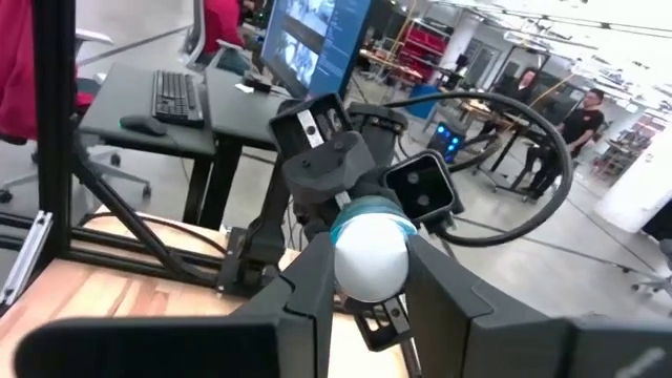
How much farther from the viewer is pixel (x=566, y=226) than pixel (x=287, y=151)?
about 468 cm

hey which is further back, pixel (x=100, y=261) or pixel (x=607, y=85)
pixel (x=607, y=85)

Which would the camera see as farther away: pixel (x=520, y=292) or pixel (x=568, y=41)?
pixel (x=568, y=41)

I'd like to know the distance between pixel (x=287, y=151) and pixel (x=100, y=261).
about 60 cm

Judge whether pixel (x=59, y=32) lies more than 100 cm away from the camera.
no

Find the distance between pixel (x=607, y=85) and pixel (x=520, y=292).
about 399 cm

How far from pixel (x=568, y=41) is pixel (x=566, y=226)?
about 278 cm

